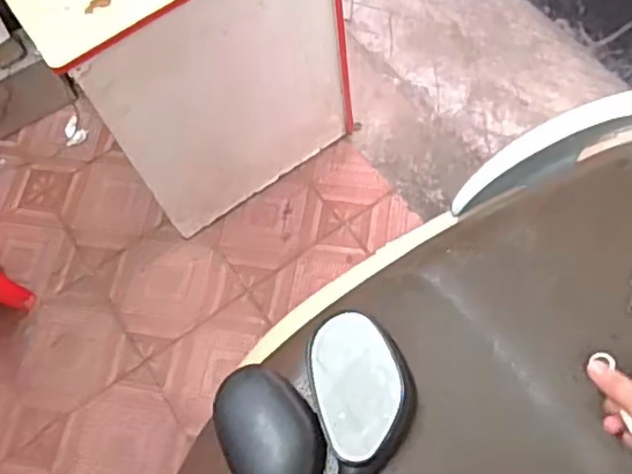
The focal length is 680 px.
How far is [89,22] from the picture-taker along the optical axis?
3.441 ft

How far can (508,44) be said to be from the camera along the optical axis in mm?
1895

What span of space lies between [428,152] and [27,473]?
1.202 m

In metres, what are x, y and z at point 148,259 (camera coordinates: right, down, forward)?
(-0.415, 0.054, 1.670)

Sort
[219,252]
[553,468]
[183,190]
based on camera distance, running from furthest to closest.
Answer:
[219,252], [183,190], [553,468]

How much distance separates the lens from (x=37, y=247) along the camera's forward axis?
1.714 m

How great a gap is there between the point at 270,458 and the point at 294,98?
3.257 ft

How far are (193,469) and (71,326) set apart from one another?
0.940 meters

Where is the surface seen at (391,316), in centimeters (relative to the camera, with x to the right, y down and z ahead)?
(7.3, 7.6, 67.3)

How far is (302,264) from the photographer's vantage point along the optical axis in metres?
1.649

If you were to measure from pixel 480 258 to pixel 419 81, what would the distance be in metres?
1.250

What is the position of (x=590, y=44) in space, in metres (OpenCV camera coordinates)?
(0.786, -0.555, 1.946)

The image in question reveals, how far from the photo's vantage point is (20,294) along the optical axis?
162.1 cm

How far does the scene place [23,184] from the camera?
1779 millimetres

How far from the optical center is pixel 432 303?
2.164ft

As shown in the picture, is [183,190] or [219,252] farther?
[219,252]

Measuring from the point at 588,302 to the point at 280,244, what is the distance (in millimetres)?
1102

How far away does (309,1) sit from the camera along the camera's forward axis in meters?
1.288

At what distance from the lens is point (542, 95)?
69.72 inches

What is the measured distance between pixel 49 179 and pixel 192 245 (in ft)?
1.496

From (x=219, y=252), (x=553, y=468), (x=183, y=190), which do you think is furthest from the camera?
(x=219, y=252)

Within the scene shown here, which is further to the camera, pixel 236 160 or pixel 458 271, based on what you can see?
pixel 236 160
